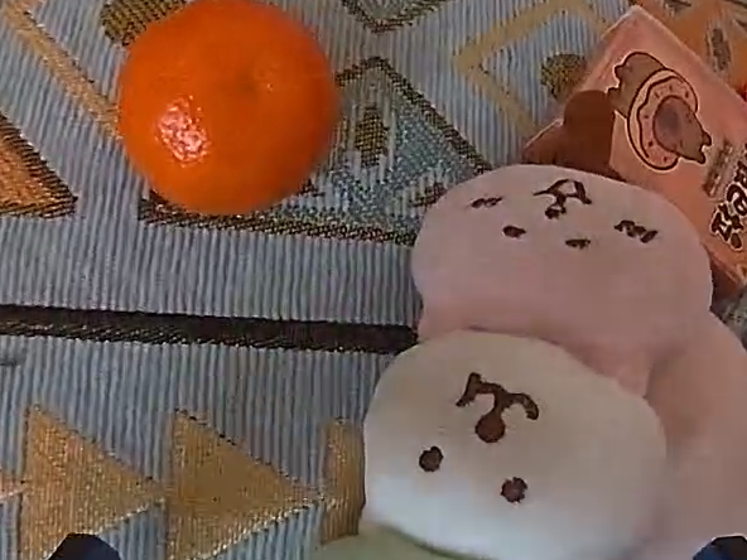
Carrying the pink snack box at [650, 116] to the small white plush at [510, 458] means a horizontal move to the left in the frame.
In image terms, the vertical direction the pink snack box at [650, 116] must move to reach the small white plush is down.
